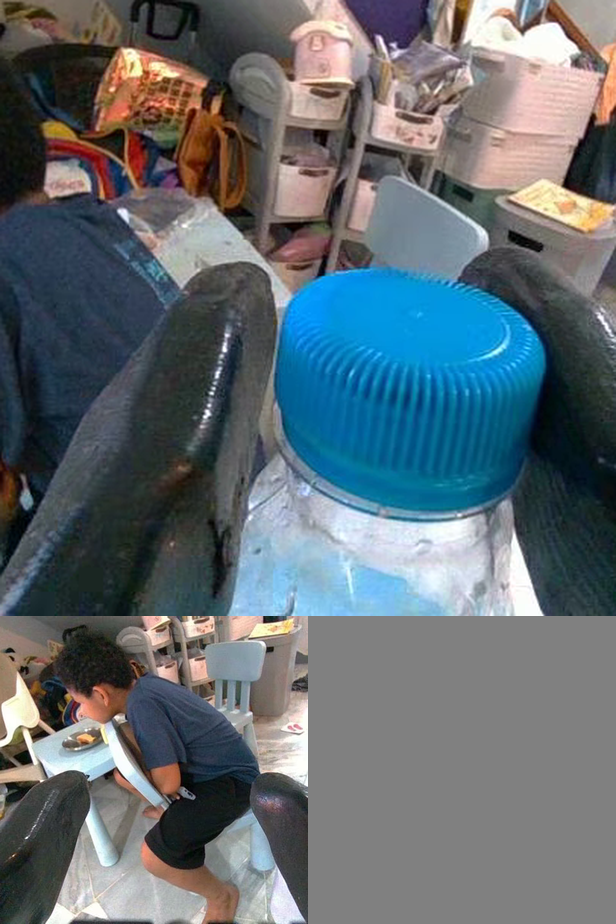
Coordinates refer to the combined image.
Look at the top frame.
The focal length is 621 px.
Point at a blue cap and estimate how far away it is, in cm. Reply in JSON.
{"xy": [410, 381], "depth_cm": 6.6}
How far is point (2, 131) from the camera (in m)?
0.633
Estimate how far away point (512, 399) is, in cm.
6.7
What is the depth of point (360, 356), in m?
0.069
